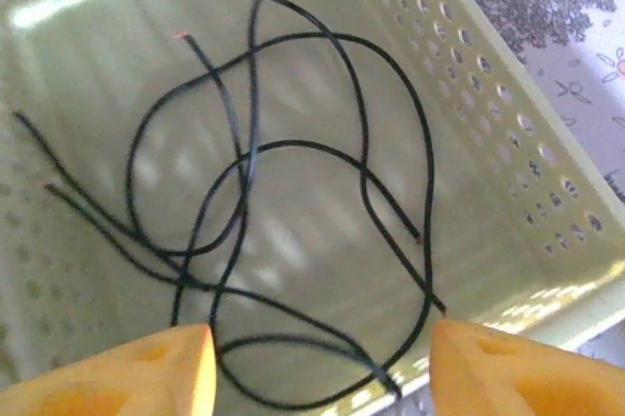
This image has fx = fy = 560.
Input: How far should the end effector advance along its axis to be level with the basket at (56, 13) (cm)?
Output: about 26.1 cm
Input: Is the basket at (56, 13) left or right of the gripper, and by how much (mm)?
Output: 153 mm to the left
